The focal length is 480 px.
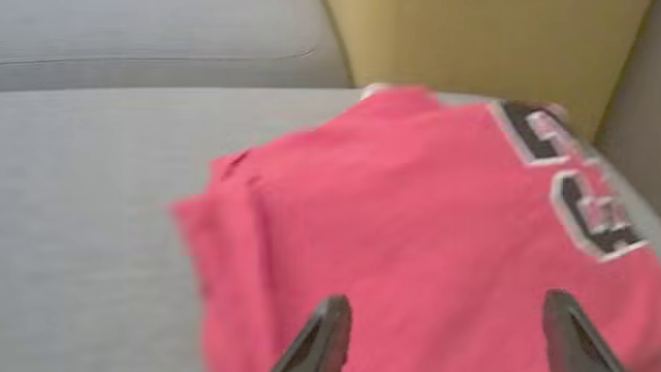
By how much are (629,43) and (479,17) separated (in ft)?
0.605

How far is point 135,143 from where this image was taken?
1.014ft

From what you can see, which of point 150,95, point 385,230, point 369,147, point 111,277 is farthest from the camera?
point 150,95

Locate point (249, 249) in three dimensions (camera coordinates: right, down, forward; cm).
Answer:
(-2.4, 2.0, 15.4)

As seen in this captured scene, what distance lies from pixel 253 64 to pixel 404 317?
0.444m

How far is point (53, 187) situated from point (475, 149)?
209 millimetres

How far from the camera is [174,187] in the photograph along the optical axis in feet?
0.891

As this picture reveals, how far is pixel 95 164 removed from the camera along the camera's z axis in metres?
0.290

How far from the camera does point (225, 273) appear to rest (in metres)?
0.159

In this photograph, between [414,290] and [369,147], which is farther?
[369,147]

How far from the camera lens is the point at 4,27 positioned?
0.536m

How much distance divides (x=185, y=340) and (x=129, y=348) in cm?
1.9

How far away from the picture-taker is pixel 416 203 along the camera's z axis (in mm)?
167

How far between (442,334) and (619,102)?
1.772 feet

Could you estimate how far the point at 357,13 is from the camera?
0.569 meters

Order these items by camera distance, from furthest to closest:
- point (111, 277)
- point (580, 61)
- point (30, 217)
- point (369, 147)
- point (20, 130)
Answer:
point (580, 61) → point (20, 130) → point (30, 217) → point (111, 277) → point (369, 147)

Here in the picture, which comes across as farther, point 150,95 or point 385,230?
point 150,95

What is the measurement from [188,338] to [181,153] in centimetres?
13.3

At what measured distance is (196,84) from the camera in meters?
0.537

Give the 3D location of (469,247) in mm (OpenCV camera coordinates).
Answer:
(46, 20, 156)

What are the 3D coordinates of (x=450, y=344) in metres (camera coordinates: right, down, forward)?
(0.035, 0.047, 0.136)

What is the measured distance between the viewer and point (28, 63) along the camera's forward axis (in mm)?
517

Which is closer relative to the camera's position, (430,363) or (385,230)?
(430,363)
